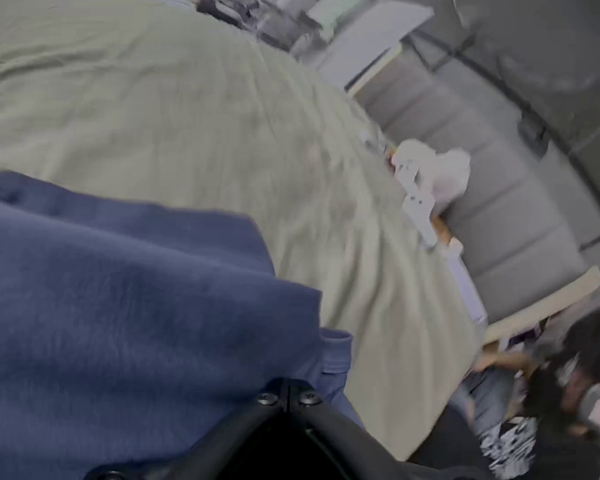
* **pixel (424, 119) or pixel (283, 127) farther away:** pixel (424, 119)
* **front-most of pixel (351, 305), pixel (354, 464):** pixel (354, 464)
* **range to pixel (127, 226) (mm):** 116
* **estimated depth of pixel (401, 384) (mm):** 187
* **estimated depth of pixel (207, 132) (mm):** 195
